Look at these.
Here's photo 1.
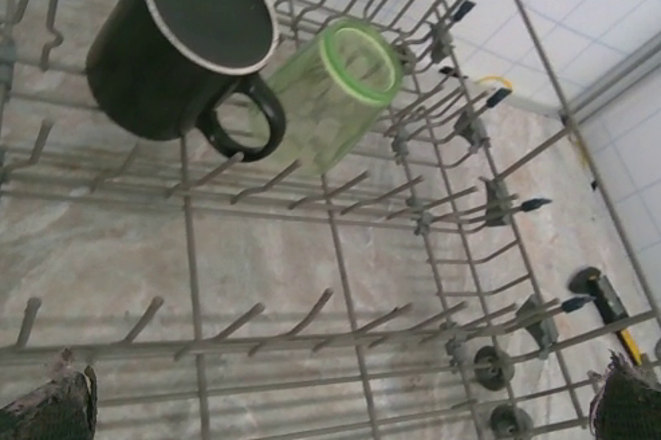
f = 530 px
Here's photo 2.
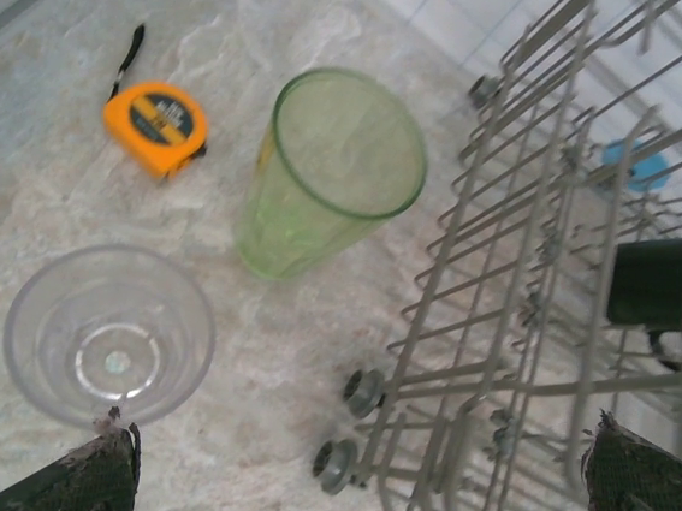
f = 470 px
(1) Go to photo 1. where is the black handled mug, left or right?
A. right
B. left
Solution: B.
